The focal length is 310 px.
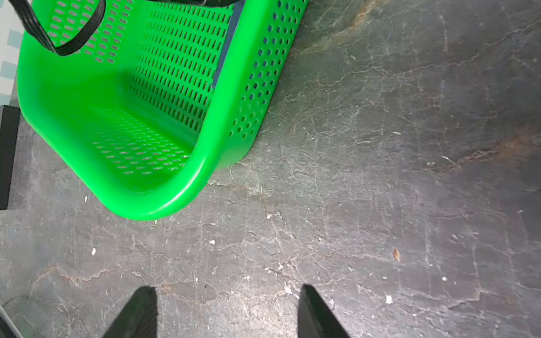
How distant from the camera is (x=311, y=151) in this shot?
22.9 centimetres

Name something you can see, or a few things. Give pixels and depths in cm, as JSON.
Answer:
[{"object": "basket", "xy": [164, 196], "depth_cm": 17.2}]

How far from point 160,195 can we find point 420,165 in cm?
15.2

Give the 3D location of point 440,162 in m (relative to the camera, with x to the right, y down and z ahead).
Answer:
(0.095, -0.005, 0.195)

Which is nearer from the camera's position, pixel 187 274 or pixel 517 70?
pixel 517 70

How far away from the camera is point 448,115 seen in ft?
0.635

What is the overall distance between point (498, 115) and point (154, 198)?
0.191m

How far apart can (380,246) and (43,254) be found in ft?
1.370

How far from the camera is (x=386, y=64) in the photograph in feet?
0.685

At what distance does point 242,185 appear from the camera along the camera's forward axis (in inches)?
10.00

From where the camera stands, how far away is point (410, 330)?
0.654 feet

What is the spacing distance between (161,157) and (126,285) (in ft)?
0.482

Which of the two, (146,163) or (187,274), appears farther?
(187,274)

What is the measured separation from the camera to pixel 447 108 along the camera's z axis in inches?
7.64

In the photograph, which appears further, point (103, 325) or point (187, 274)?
point (103, 325)

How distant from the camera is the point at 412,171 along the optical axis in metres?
0.201

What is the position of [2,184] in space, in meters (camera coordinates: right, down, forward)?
(-0.428, 0.024, 0.449)

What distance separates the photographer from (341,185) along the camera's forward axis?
21.9 centimetres
